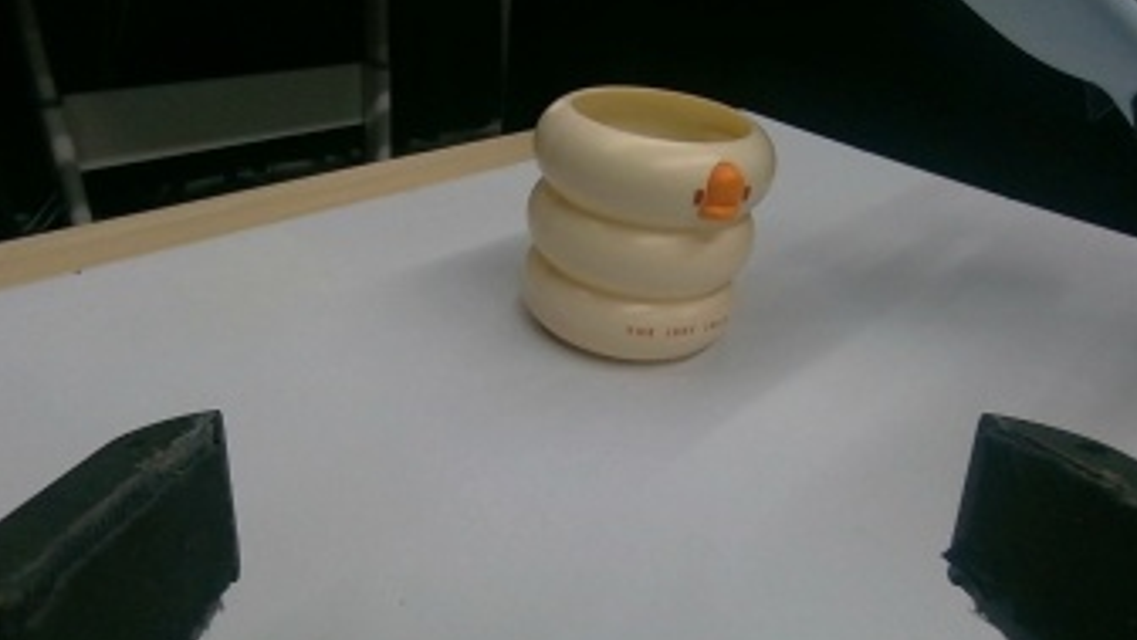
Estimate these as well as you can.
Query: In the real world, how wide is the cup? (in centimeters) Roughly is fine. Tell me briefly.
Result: The cup: about 10 cm.
